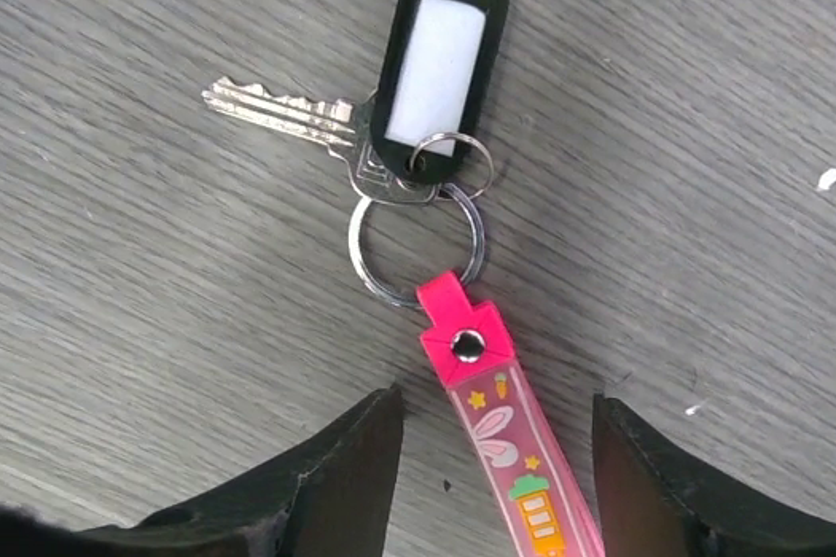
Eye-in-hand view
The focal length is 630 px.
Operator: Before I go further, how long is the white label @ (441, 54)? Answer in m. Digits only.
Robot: 0.028
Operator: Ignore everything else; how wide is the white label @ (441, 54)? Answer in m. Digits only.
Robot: 0.014
